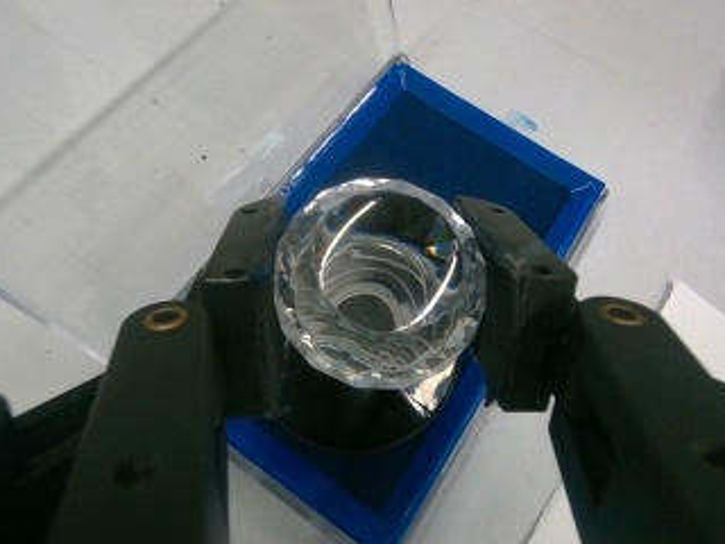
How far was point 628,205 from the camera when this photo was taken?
18.2 cm

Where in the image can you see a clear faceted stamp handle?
(379, 282)

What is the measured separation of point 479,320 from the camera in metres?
0.095

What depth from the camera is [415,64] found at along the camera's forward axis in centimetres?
19.5

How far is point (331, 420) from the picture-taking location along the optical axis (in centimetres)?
12.1

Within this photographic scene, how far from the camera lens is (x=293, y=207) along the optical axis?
14.7 centimetres

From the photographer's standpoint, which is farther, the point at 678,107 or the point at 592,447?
the point at 678,107

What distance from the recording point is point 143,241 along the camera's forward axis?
0.155 m

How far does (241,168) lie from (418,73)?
0.070 m

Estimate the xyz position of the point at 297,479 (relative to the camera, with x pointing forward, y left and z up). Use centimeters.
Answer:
(12.2, 1.6, -5.2)

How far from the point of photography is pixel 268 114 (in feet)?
0.585

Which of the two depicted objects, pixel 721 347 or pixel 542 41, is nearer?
pixel 721 347

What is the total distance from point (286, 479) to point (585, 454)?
75mm

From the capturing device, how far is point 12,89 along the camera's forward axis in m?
0.170

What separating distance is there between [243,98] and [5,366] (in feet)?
0.382

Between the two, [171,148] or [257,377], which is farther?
[171,148]

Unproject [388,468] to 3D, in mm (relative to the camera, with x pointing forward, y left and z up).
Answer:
(125, -6, -50)

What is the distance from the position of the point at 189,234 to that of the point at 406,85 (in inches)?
3.53
